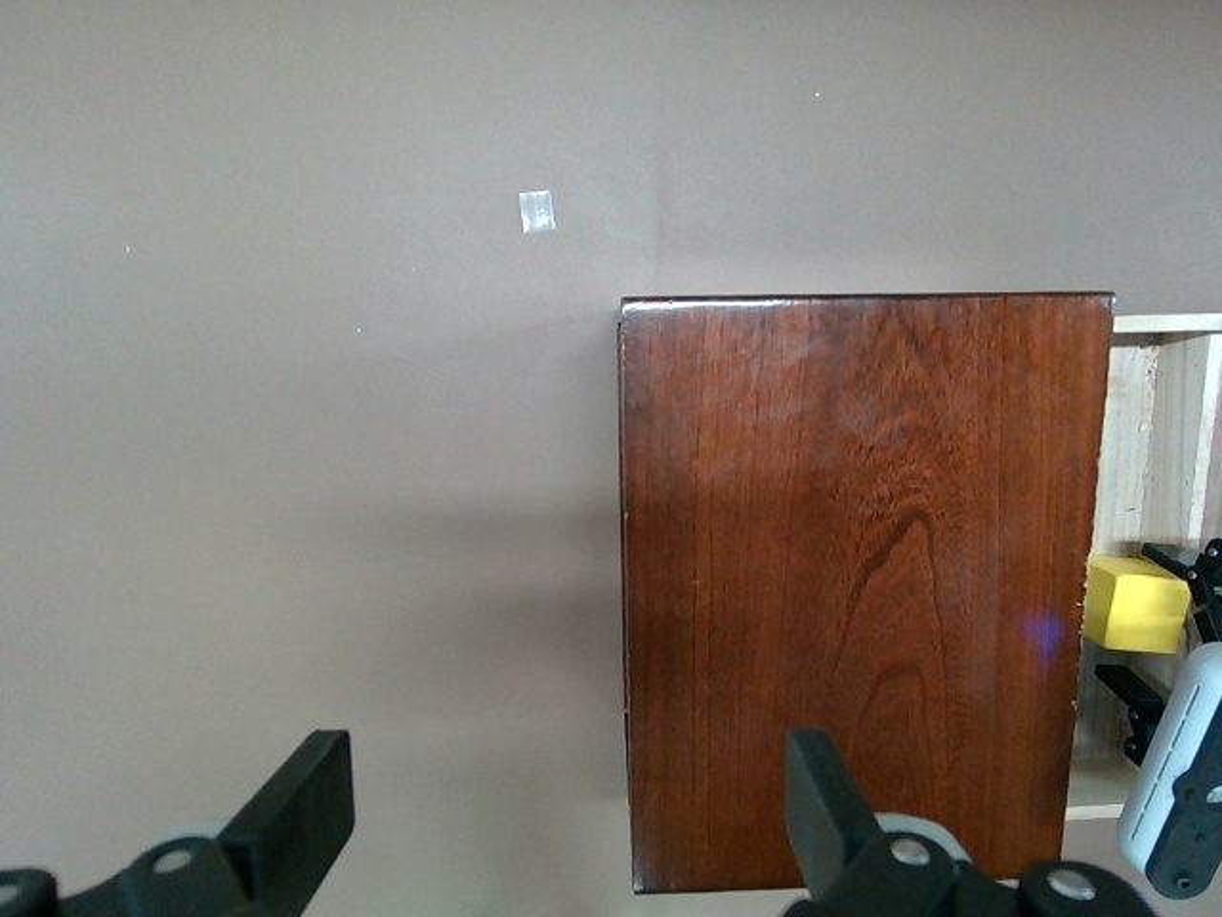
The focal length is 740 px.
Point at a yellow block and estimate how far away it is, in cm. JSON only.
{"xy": [1135, 600], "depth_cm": 45.3}
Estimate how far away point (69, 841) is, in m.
0.636
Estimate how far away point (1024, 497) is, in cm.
39.5
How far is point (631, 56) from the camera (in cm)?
54.4
